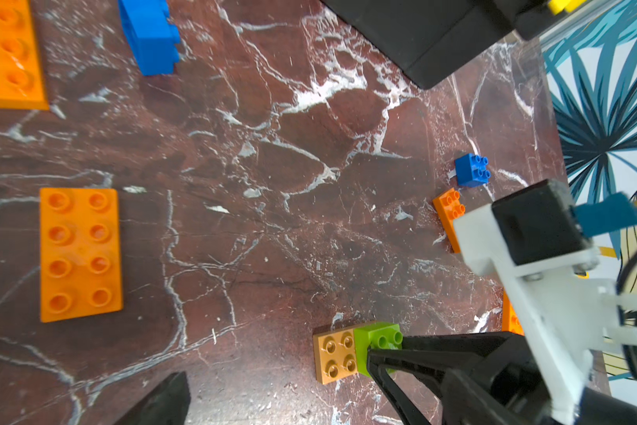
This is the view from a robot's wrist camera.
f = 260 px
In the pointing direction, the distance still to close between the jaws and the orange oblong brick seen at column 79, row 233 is 0.061 meters.
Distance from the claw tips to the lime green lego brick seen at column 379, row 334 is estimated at 0.113 meters.
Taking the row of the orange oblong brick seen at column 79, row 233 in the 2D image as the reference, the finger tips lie below it.
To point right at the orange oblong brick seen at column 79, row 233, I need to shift 0.124 meters to the left and 0.026 meters up.
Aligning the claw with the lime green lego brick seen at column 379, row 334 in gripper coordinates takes 0.049 meters to the right and 0.063 meters down.
